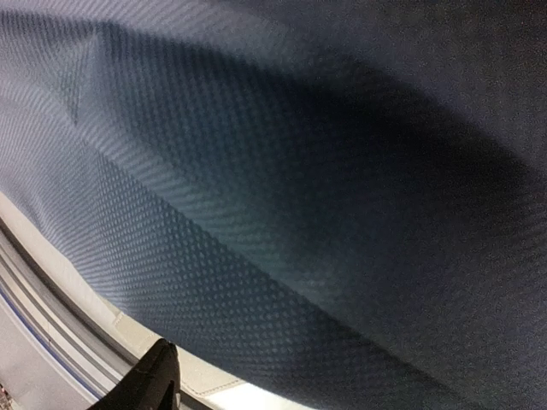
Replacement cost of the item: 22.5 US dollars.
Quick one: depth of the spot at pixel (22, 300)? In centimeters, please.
18.1 cm

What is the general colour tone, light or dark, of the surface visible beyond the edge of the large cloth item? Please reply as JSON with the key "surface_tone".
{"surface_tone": "light"}

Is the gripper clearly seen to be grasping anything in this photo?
No, the gripper is not clearly seen to be grasping anything.

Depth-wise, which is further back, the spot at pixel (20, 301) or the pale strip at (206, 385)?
The spot at pixel (20, 301)

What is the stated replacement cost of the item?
The stated replacement cost is 22.5 US dollars.

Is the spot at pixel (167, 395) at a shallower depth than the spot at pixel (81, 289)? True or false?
True

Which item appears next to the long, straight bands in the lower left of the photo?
A large piece of blue-grey textured fabric appears next to the bands.

